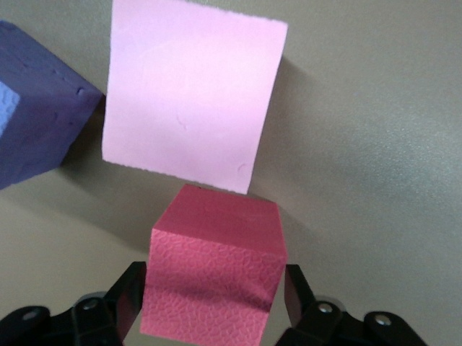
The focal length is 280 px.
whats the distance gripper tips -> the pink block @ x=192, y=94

11.1 centimeters

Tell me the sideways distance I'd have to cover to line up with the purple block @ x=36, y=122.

7.7 centimeters to the left

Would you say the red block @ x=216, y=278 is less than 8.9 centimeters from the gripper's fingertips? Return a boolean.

true

